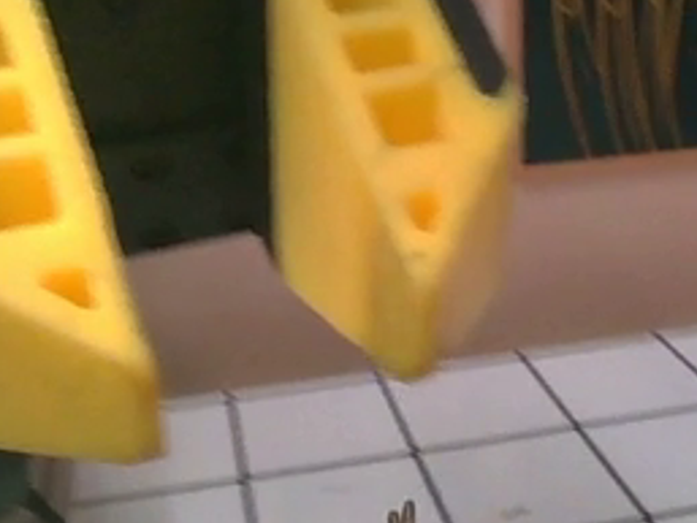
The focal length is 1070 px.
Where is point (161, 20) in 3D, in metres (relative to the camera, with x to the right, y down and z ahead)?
(-0.030, -0.038, 0.172)

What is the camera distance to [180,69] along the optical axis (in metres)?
0.178

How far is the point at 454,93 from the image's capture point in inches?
5.42

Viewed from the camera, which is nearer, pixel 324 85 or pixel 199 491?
pixel 324 85

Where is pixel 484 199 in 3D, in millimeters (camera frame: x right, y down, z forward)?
(17, -8, 131)

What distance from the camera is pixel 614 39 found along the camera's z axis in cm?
75.8

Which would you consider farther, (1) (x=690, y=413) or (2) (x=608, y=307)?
(2) (x=608, y=307)

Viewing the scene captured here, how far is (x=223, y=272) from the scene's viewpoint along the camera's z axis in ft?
2.441

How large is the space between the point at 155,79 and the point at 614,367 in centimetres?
58.3

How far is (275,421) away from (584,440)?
0.190 m

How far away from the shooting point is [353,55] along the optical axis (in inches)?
5.66

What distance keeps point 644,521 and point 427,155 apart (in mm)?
460

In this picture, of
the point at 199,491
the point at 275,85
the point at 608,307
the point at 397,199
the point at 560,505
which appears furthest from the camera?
the point at 608,307

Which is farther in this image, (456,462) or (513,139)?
(456,462)

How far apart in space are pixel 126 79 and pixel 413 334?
0.077 m

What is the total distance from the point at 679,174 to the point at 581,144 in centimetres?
8.3

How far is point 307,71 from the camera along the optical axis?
0.143 metres

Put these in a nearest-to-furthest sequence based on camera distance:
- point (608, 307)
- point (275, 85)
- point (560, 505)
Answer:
point (275, 85) < point (560, 505) < point (608, 307)

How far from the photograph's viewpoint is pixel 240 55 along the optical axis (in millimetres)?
180

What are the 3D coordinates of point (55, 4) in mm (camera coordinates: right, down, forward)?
(-44, -39, 164)

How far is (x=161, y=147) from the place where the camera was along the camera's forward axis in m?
0.183

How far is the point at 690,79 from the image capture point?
77.7 cm

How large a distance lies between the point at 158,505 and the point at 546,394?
0.253 m
